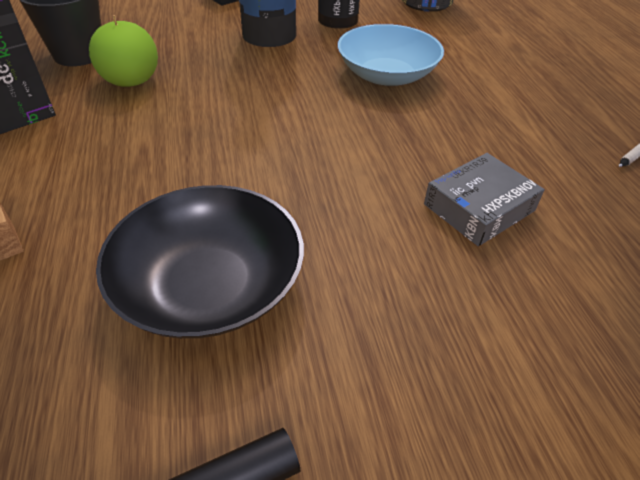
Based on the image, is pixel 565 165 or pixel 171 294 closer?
pixel 171 294

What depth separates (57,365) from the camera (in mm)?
350

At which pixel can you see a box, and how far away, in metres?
(482, 198), 0.440 metres

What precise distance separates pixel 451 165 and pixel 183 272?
0.285 metres

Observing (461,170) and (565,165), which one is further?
(565,165)

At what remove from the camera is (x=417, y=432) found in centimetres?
32.3

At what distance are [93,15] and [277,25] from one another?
0.225 meters

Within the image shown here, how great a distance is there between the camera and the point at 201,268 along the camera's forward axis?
1.339 ft

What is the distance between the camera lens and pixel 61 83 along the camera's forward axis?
61.1cm

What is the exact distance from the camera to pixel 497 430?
325 millimetres

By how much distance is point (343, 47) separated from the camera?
24.93 inches

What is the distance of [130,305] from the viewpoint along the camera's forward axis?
365 mm

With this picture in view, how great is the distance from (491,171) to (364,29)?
302 millimetres

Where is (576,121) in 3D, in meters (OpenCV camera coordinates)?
(0.292, -0.135, 0.578)

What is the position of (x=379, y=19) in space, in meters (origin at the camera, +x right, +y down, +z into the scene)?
(0.089, -0.330, 0.760)

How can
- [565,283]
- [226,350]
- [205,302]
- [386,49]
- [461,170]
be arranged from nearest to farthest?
1. [226,350]
2. [205,302]
3. [565,283]
4. [461,170]
5. [386,49]

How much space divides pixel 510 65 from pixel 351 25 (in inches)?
9.12

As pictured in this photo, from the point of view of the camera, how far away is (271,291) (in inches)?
15.07
